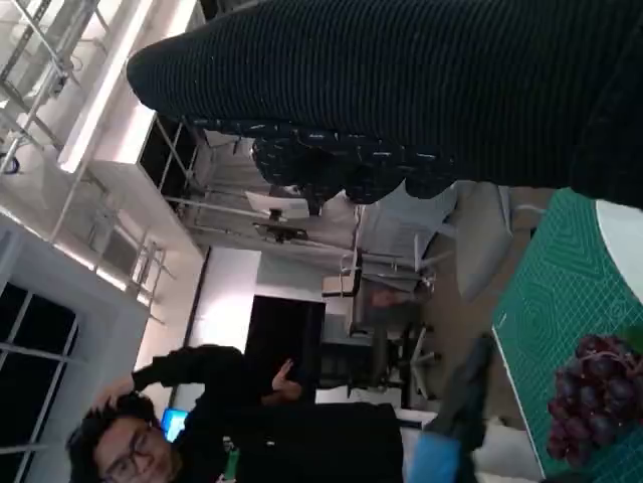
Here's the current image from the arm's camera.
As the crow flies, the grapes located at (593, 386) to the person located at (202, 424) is 81.7 cm.
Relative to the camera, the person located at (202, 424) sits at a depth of 92.9 cm.
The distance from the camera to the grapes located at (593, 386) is 37.6 cm.
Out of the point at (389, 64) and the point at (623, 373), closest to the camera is the point at (389, 64).
